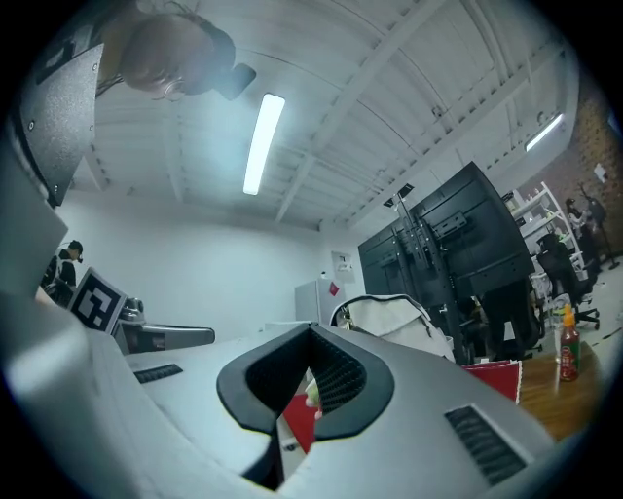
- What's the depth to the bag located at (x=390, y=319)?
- The depth is 15.2 inches.
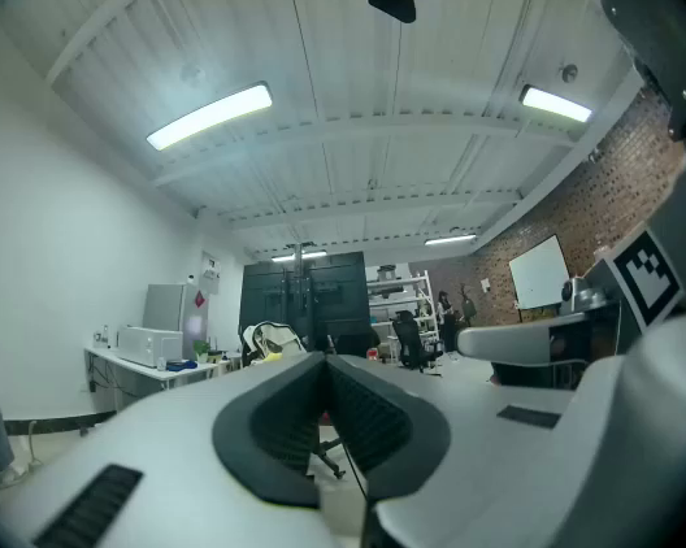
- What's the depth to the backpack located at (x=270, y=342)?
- The depth is 37.5 inches.
